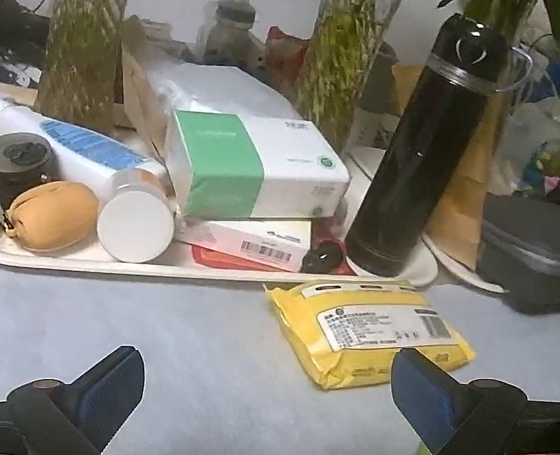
Pixel (x=498, y=311) sits 48.0 cm from the camera.
From where the picture was taken, pixel (x=152, y=95) is about 44.6 cm away.
Seen from the camera, pixel (x=329, y=18) lies at a depth of 48.4 cm.
Between pixel (x=480, y=125) and pixel (x=529, y=148), the more distant from the lens is pixel (x=529, y=148).
The z-distance from the camera to pixel (x=178, y=225) is 39.7 cm.
